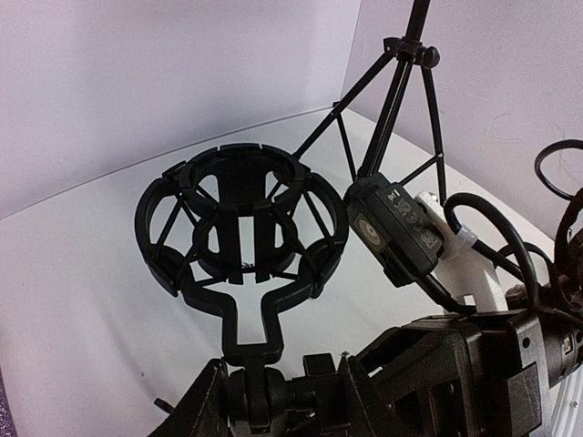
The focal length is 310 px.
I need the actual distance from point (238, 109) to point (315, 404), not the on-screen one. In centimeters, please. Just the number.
67.7
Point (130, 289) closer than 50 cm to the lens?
Yes.
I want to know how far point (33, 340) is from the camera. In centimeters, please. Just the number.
26.5
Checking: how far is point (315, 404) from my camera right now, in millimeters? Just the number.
81
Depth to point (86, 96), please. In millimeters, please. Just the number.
425
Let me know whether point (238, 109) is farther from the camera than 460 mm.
Yes.
